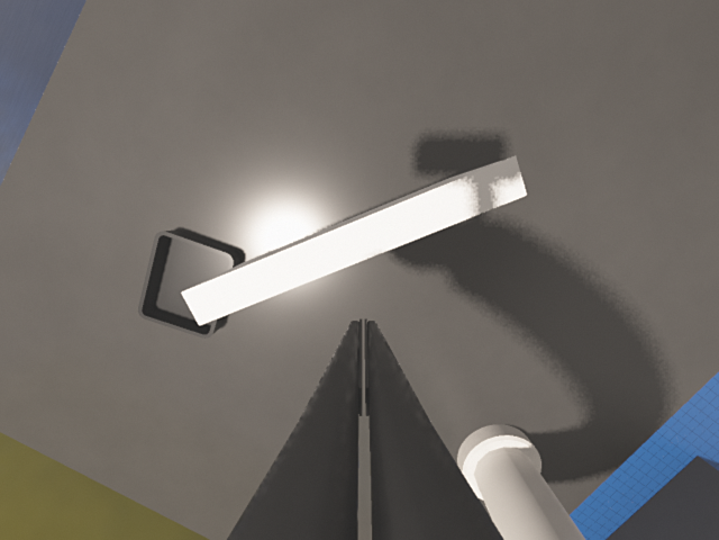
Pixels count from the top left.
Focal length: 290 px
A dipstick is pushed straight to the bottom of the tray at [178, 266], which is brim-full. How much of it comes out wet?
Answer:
Approx. 18 mm
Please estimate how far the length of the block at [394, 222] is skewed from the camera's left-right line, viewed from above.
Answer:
Approx. 22 deg
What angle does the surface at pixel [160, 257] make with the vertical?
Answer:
Approx. 2 deg
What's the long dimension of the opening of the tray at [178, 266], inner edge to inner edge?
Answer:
Approx. 83 mm
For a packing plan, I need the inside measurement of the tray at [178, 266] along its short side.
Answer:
Approx. 67 mm
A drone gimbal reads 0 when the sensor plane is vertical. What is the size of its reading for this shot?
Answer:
Approx. 78 deg
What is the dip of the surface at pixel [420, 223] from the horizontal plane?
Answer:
Approx. 0 deg
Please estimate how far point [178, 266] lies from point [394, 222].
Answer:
Approx. 236 mm
